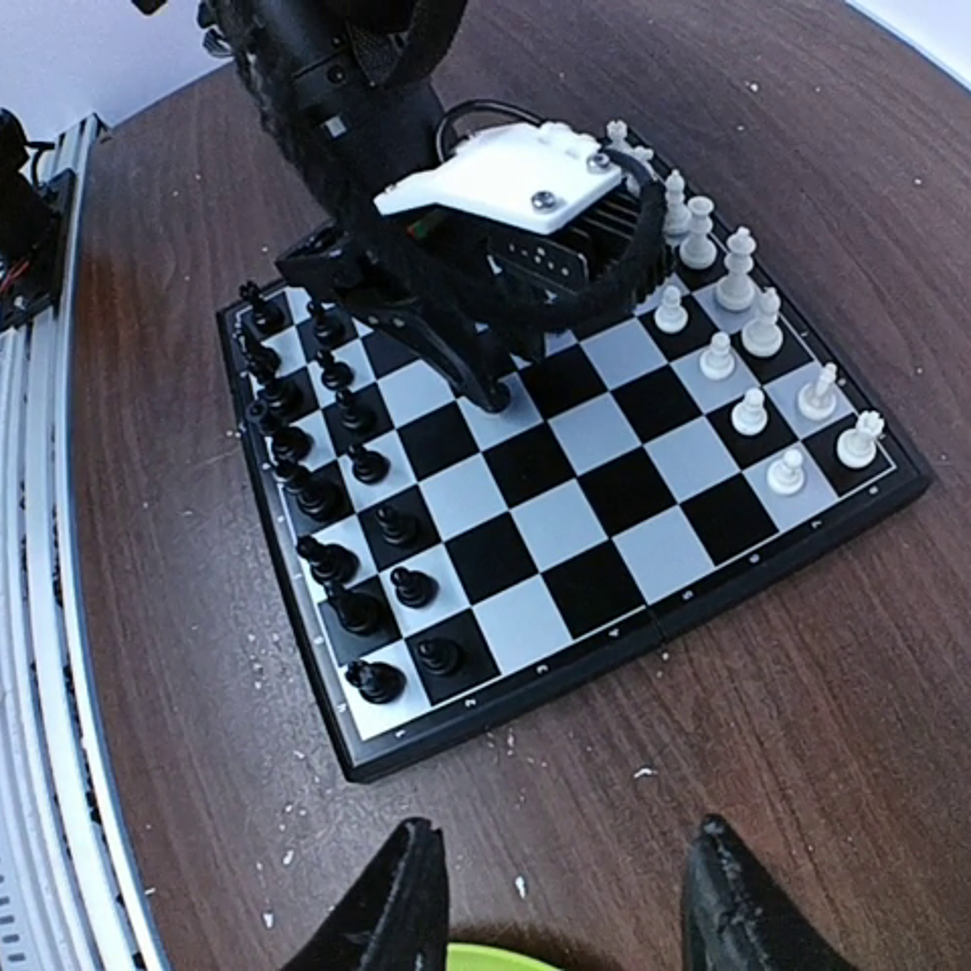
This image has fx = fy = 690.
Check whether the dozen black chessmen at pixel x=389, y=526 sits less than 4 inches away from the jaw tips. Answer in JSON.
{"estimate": false}

